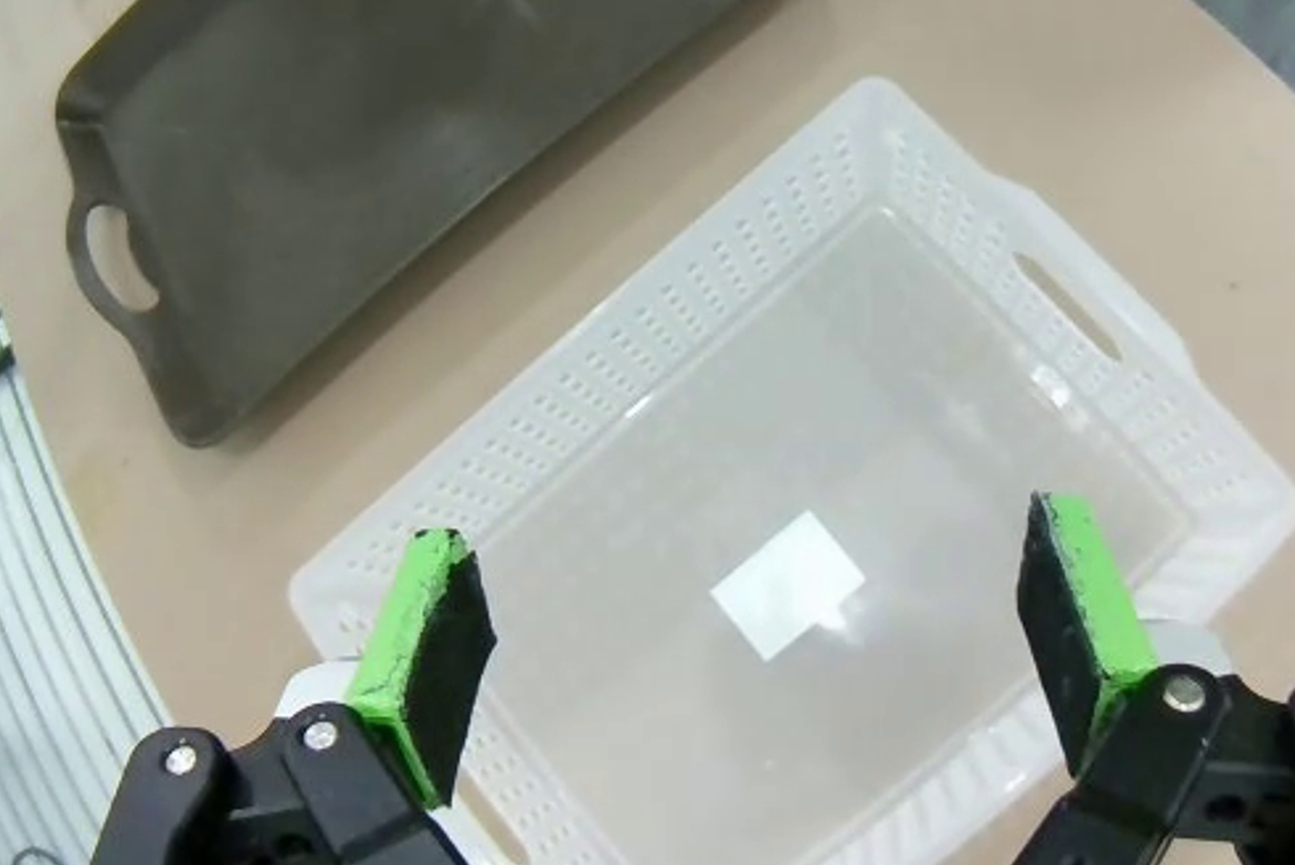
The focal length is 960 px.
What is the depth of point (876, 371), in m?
0.38
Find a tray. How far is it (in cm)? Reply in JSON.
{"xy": [321, 93], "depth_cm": 46.3}
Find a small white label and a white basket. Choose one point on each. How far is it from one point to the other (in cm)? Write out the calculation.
Small white label: pixel (791, 591), depth ≈ 36.3 cm
White basket: pixel (921, 379), depth ≈ 37.7 cm
Difference in the image plane ≈ 9.7 cm
Depth difference = 37.7 − 36.3 = 1.4 cm
Total distance = √(difference in the image plane² + depth difference²) = √(9.7² + 1.4²) = 9.8 cm
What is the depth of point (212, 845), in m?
0.08
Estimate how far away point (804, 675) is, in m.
0.35
